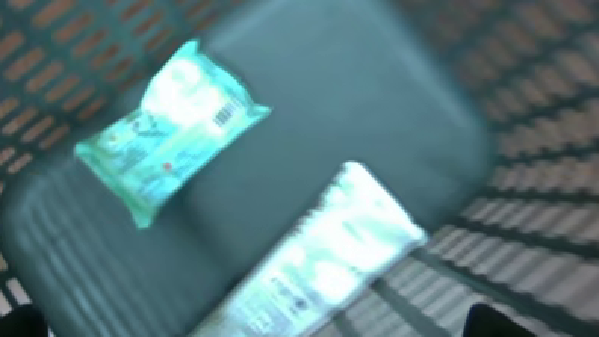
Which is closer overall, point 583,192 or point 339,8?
point 583,192

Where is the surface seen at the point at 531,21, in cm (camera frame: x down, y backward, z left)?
(-8.4, -29.3, -13.1)

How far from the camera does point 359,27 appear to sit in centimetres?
40.1

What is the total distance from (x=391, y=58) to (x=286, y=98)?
0.090 metres

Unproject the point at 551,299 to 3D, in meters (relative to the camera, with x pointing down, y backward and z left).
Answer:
(0.050, -0.197, -0.095)

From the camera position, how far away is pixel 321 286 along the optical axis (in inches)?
13.86

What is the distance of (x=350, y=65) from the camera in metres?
0.398

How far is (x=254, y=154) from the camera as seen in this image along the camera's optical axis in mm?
386

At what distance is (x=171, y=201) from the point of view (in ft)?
1.246

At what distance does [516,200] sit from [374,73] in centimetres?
14.8

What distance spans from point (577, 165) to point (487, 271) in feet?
0.274

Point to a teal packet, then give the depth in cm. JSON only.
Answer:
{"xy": [171, 129], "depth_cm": 35.6}

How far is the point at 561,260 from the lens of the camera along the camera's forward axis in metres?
0.219

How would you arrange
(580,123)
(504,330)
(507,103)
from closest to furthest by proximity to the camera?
(504,330) < (580,123) < (507,103)

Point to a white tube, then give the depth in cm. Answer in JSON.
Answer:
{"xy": [298, 284], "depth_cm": 34.9}

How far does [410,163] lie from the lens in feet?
1.273

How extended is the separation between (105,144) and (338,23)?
0.207 metres

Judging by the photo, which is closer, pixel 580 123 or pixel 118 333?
pixel 580 123

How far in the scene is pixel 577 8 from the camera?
26.1 cm
